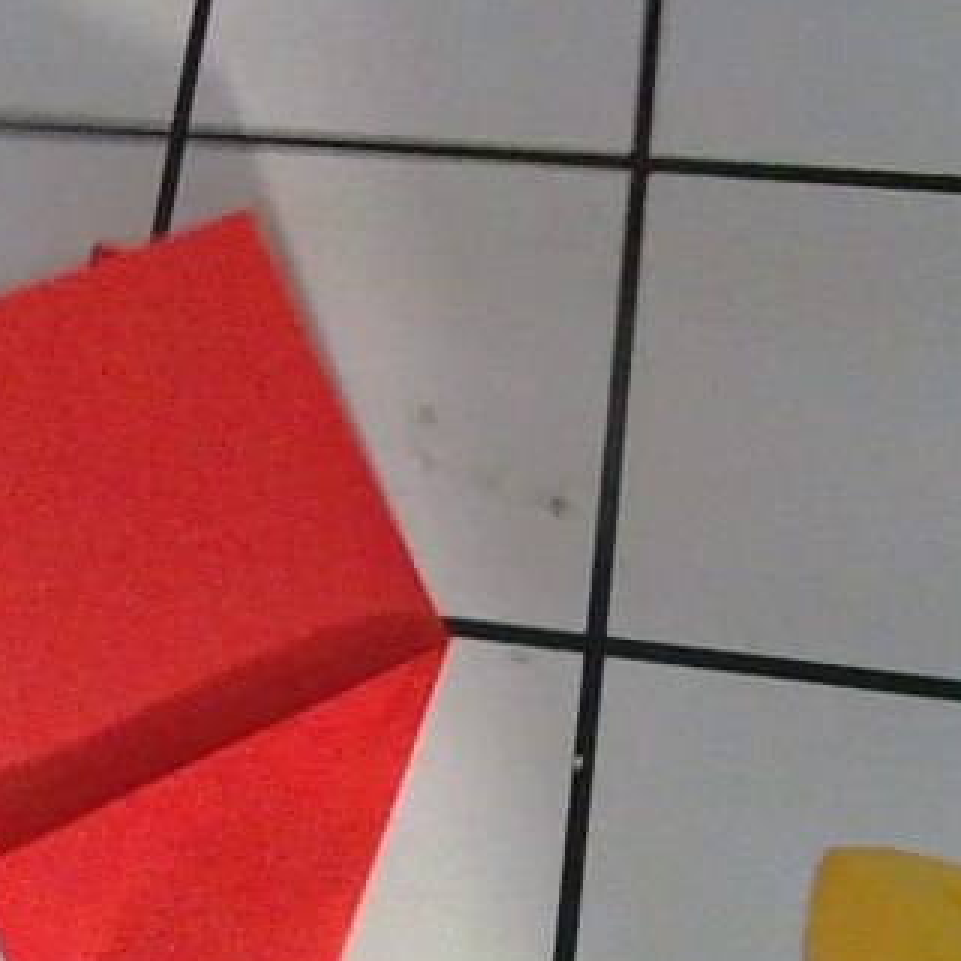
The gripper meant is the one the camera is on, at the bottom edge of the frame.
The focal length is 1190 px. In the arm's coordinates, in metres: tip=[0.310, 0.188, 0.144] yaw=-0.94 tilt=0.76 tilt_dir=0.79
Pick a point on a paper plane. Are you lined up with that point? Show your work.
Paper plane: pixel (160, 623)
Going straight down, the gripper lands at: (444, 867)
Offset right in the image ≈ -0.051 m
Offset up in the image ≈ 0.045 m
Image right, in the arm's axes = (cos(yaw), sin(yaw)) = (cos(-0.94), sin(-0.94)) = (0.590, -0.808)
Image up, in the arm's axes = (-sin(yaw), cos(yaw)) = (0.808, 0.590)
Move = offset right × image right + offset up × image up = -0.051 × (0.590, -0.808) + 0.045 × (0.808, 0.590) = (0.006, 0.068) m
New position = tip + move = (0.310, 0.188) + (0.006, 0.068) = (0.316, 0.256) m
Length of the move = √(0.006² + 0.068²) = 0.068 m
Lined up (within 0.02 m)? 0.068 ≥ 0.02, so no
